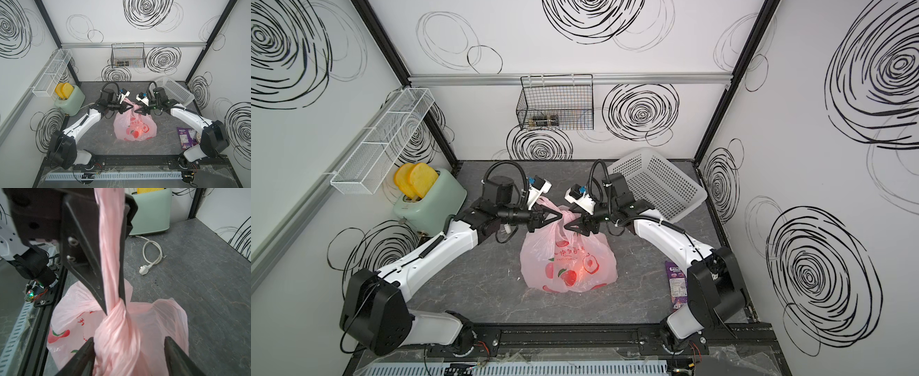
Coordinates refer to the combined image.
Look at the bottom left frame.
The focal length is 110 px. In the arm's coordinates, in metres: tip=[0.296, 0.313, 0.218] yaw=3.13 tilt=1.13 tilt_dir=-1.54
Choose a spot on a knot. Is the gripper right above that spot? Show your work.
Knot: pixel (117, 312)
Spot straight below the gripper: (130, 341)
Gap right in the picture ≈ -0.006 m
Gap up in the picture ≈ 0.010 m
Picture right, in the arm's axes = (cos(yaw), sin(yaw)) = (cos(3.13), sin(3.13)) = (-1.000, 0.012)
Picture up, in the arm's axes = (-sin(yaw), cos(yaw)) = (-0.012, -1.000)
Move = gap right × picture right + gap up × picture up = -0.006 × (-1.000, 0.012) + 0.010 × (-0.012, -1.000) = (0.006, -0.010) m
Goal = tip + move = (0.296, 0.313) + (0.006, -0.010) = (0.302, 0.303) m
Length of the move = √(0.006² + (-0.010)²) = 0.012 m
Lined up (within 0.02 m)? 0.012 < 0.02, so yes
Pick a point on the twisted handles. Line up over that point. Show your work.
Twisted handles: pixel (109, 253)
Spot straight below the gripper: (130, 341)
Gap right in the picture ≈ -0.009 m
Gap up in the picture ≈ 0.037 m
Picture right, in the arm's axes = (cos(yaw), sin(yaw)) = (cos(3.13), sin(3.13)) = (-1.000, 0.012)
Picture up, in the arm's axes = (-sin(yaw), cos(yaw)) = (-0.012, -1.000)
Move = gap right × picture right + gap up × picture up = -0.009 × (-1.000, 0.012) + 0.037 × (-0.012, -1.000) = (0.009, -0.037) m
Goal = tip + move = (0.296, 0.313) + (0.009, -0.037) = (0.305, 0.276) m
Length of the move = √(0.009² + (-0.037)²) = 0.038 m
Lined up before moving (within 0.02 m)? 0.038 ≥ 0.02, so no
